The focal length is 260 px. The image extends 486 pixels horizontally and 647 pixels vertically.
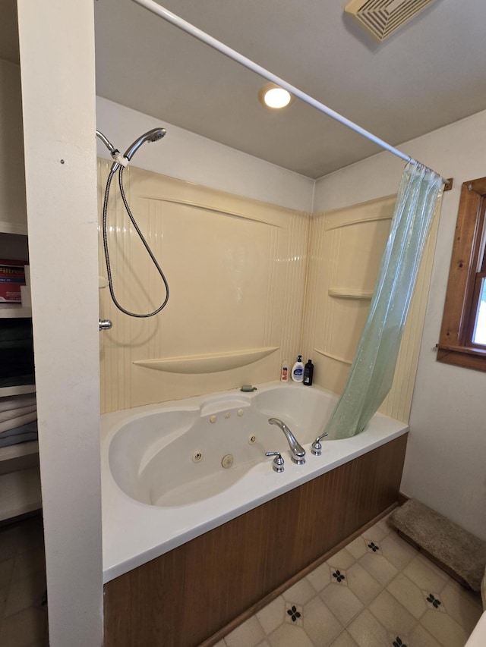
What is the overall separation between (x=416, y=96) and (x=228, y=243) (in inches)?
45.3

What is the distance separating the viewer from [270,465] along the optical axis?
1.12m

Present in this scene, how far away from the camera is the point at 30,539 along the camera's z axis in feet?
4.35

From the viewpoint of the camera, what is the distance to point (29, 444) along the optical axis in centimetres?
108

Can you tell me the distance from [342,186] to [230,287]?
1.09m

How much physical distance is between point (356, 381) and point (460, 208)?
3.37 feet

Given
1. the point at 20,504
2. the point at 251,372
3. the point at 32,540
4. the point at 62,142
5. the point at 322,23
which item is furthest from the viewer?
the point at 251,372

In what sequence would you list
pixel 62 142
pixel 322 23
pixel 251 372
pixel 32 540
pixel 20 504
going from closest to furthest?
pixel 62 142
pixel 322 23
pixel 20 504
pixel 32 540
pixel 251 372

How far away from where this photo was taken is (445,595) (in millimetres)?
1157

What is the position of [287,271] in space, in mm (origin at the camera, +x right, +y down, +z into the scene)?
(346, -408, 2053)

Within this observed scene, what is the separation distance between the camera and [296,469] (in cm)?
111

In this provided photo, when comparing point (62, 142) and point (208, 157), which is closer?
point (62, 142)

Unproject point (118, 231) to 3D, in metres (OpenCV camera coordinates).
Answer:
(-0.66, -0.48, 1.39)

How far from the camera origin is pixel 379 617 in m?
1.06

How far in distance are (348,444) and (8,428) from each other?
1500 mm

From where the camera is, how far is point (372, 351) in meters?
1.40

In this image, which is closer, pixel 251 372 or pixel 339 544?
pixel 339 544

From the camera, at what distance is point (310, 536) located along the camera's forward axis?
1.21 m

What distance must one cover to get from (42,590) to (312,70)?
2431 mm

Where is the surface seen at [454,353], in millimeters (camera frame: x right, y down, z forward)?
(1105, 159, 1377)

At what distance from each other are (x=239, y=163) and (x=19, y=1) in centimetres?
142

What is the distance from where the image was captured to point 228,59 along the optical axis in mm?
1044
